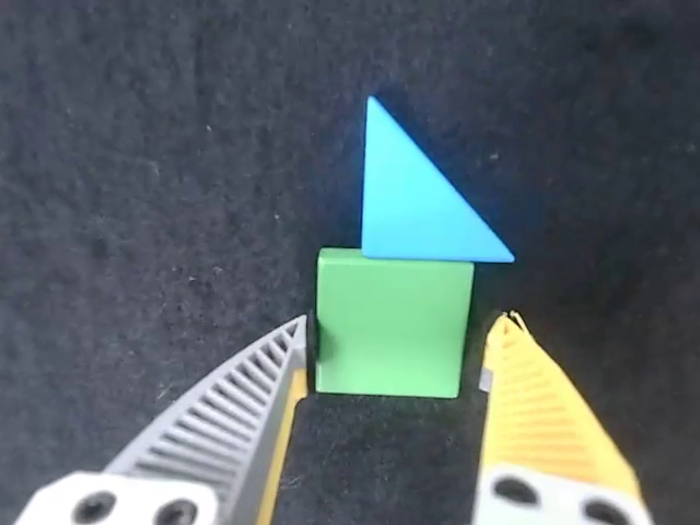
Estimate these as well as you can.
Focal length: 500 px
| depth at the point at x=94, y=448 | 0.138 metres |
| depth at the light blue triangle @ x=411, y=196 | 0.108 metres |
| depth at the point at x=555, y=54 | 0.103 metres |
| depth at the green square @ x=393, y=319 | 0.117 metres |
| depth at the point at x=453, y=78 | 0.105 metres |
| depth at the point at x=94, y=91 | 0.108 metres |
